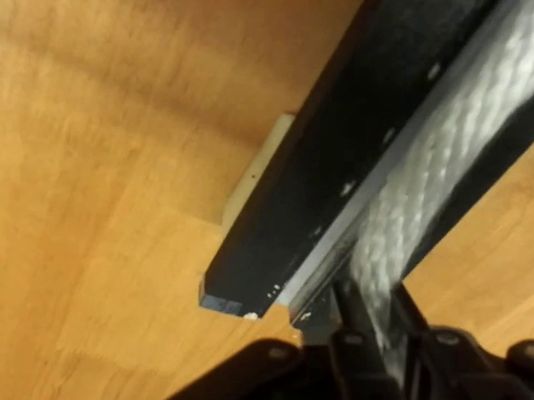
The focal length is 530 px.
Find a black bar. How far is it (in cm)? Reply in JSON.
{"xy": [406, 34], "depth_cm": 13.6}
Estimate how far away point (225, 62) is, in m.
0.198
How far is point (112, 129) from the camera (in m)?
0.214
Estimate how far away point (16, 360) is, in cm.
31.7
